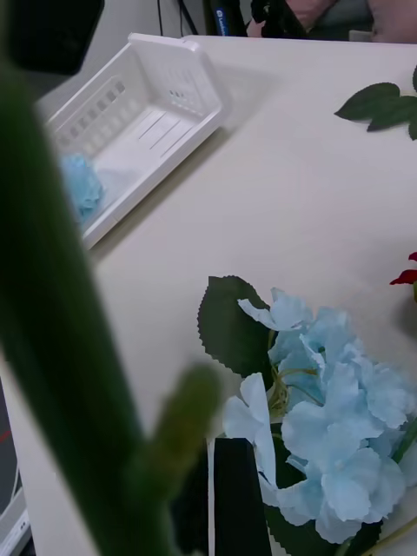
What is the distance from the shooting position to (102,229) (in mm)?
513

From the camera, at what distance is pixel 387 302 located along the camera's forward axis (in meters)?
0.296

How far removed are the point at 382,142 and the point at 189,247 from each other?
25.6cm

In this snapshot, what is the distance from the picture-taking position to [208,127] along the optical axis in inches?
20.18

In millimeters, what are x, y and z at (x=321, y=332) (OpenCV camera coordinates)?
(80, 36, 234)

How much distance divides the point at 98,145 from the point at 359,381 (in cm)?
66.0

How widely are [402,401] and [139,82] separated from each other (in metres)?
0.691

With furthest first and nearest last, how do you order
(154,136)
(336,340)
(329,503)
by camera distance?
1. (154,136)
2. (336,340)
3. (329,503)

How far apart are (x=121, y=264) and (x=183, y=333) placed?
6.75 inches

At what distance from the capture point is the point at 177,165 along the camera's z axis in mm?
555

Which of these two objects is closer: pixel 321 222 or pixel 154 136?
pixel 321 222

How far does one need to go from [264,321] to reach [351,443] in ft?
0.325

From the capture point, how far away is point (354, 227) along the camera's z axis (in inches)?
13.68

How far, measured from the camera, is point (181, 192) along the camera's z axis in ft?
1.695

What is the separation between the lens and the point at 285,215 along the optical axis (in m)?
0.398

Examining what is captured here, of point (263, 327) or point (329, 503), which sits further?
point (263, 327)

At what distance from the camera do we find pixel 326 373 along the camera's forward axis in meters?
0.220

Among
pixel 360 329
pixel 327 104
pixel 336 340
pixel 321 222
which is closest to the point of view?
pixel 336 340

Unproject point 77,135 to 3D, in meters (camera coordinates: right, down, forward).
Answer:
(-0.246, -0.281, 0.661)

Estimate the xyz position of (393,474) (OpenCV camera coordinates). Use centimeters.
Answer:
(11.9, 12.3, 21.2)

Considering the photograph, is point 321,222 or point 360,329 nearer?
point 360,329

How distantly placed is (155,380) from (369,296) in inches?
9.11

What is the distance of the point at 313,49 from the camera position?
1.765 ft
